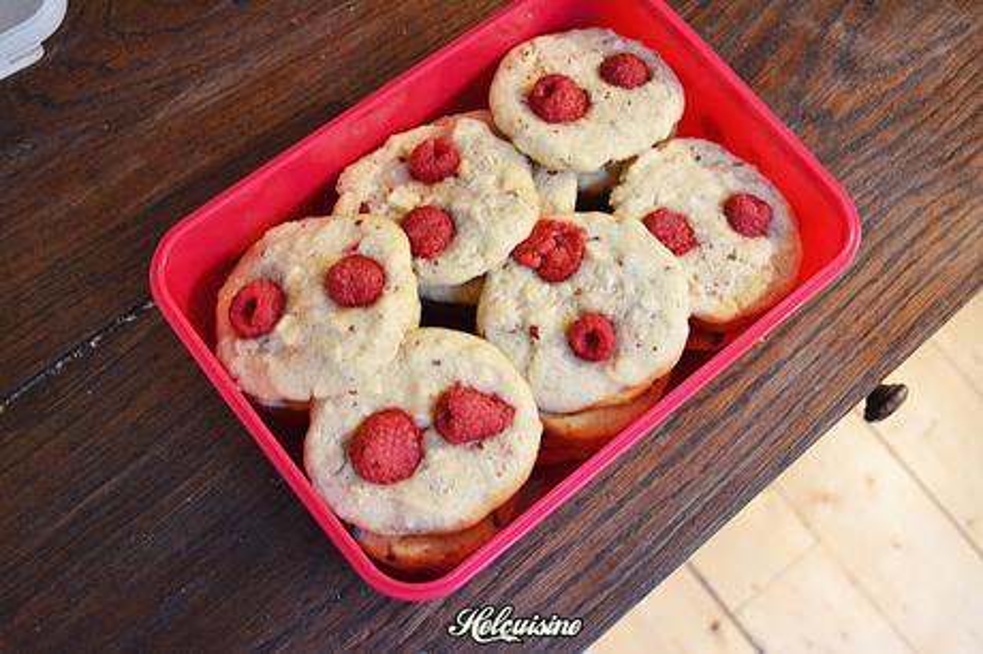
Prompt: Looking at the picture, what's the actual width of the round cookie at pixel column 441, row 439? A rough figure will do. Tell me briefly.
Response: Approximately 7 cm.

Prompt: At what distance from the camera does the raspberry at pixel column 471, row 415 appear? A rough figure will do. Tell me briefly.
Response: Roughly 49 cm from the viewpoint.

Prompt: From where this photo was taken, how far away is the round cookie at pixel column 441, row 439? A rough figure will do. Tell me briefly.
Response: 50 cm or so.

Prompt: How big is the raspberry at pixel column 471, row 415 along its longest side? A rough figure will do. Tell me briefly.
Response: Best guess, 2 cm.

